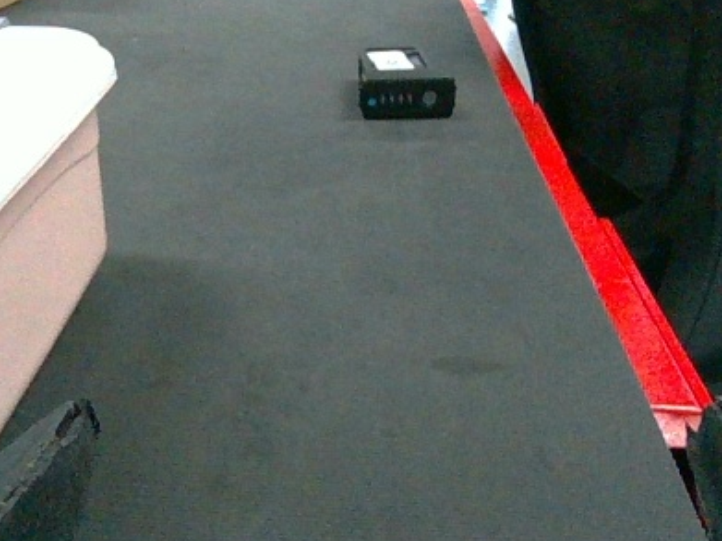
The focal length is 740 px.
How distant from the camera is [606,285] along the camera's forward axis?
1.745 feet

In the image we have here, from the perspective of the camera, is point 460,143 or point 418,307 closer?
point 418,307

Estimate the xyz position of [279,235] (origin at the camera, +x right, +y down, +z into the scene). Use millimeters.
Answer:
(-64, -27, 574)

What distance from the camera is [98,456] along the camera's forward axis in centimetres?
37.5

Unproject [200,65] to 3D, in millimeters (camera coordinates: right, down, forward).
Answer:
(-208, -265, 943)

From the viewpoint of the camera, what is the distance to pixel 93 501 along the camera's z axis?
353mm

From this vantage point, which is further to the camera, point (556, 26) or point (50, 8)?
point (50, 8)

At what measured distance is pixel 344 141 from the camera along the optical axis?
0.74 m

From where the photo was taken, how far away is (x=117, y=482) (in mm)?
362

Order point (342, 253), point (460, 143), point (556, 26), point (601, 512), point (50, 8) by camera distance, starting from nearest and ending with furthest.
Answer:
1. point (601, 512)
2. point (342, 253)
3. point (460, 143)
4. point (556, 26)
5. point (50, 8)

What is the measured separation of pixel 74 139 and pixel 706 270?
0.84 meters

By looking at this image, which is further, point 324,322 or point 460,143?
point 460,143

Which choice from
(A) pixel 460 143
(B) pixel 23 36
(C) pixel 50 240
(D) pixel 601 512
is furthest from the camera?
(A) pixel 460 143

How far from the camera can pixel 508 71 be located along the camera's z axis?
94.6 cm

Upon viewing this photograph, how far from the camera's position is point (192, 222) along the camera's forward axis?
0.59 metres

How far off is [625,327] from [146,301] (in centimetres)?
31.5

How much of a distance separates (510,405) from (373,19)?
870mm

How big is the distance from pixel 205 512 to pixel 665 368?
0.931 ft

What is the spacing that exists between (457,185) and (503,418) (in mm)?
295

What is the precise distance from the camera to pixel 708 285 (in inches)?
39.60

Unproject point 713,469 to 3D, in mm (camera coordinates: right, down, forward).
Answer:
(45, 26, 98)

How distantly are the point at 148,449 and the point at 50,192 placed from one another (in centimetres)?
14.8

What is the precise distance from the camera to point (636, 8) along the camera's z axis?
870mm
